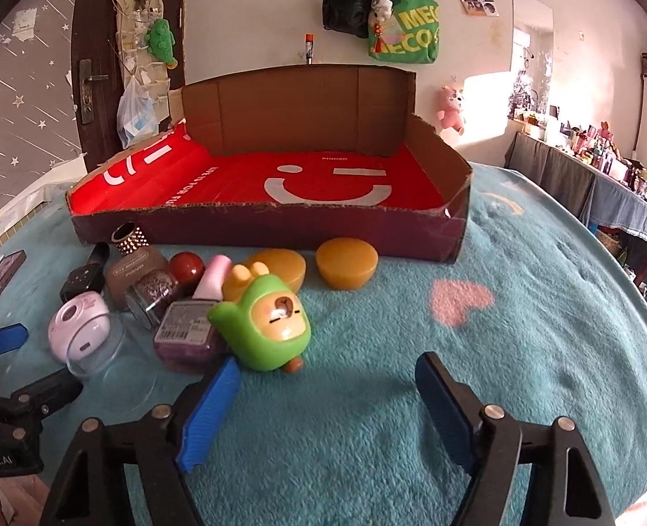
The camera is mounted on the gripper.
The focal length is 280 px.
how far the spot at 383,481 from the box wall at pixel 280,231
around 15.7 cm
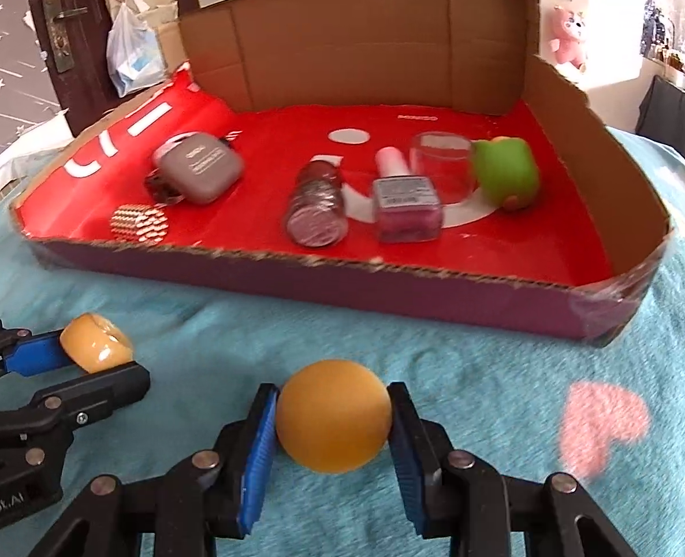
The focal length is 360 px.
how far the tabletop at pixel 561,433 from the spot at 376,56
around 32.9 cm
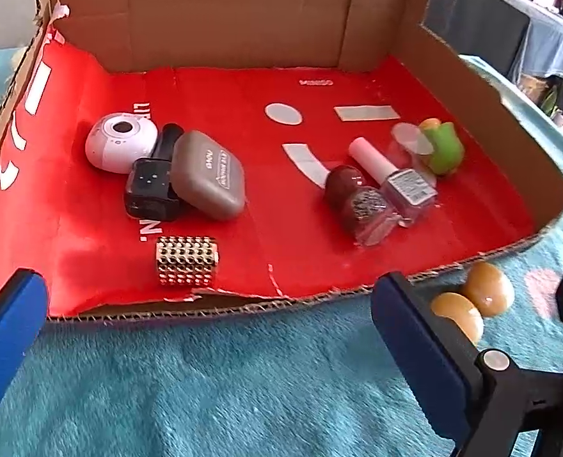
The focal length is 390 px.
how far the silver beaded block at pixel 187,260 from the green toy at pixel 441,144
around 22.0 cm
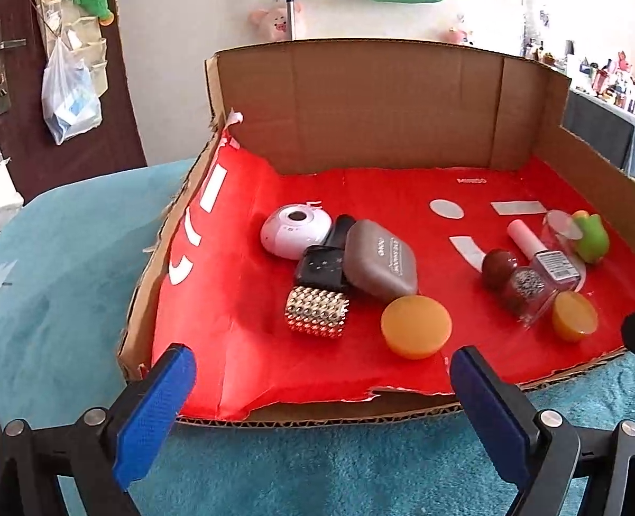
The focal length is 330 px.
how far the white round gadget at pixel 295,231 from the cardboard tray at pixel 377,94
around 16.8 cm
